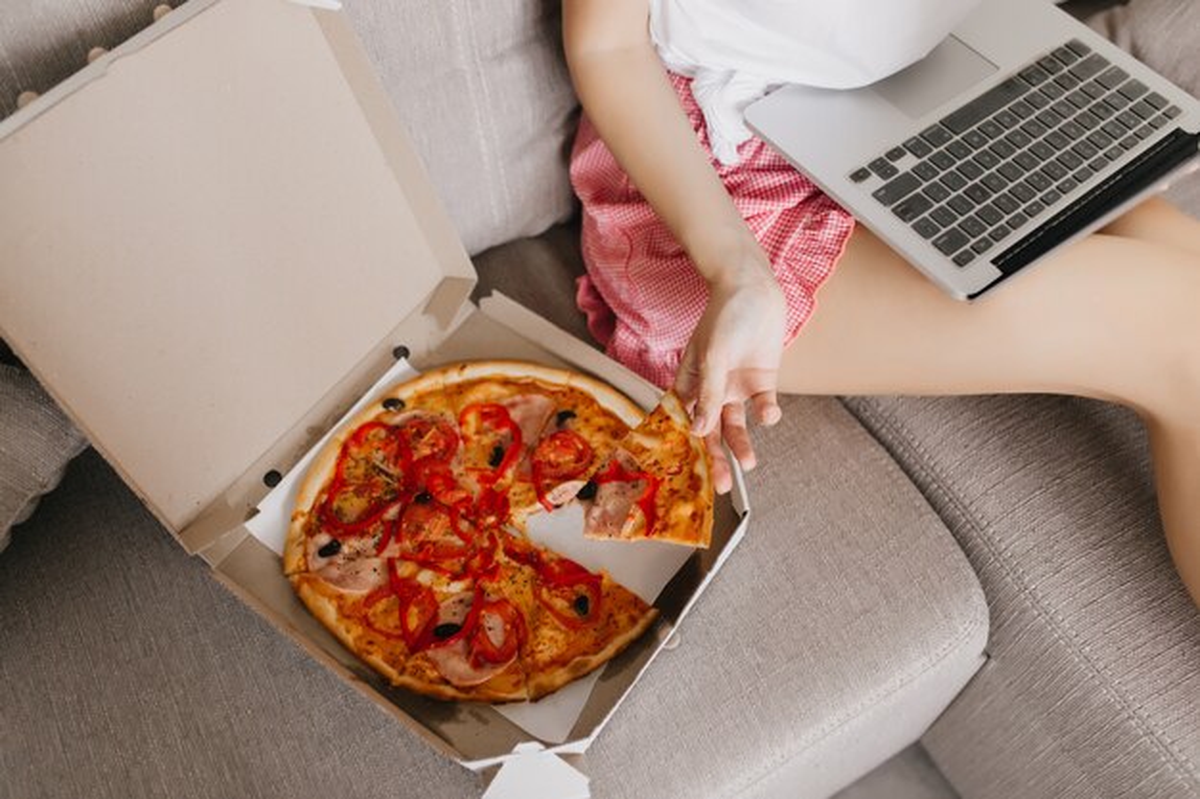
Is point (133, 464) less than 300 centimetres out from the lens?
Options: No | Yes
Yes
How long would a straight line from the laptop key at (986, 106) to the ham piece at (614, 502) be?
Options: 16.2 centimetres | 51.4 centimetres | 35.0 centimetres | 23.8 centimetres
51.4 centimetres
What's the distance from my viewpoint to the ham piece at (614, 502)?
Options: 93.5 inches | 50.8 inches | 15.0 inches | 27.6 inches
50.8 inches
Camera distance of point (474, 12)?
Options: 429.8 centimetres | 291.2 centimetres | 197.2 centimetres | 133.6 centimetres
133.6 centimetres
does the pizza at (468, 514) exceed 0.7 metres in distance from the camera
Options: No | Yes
Yes
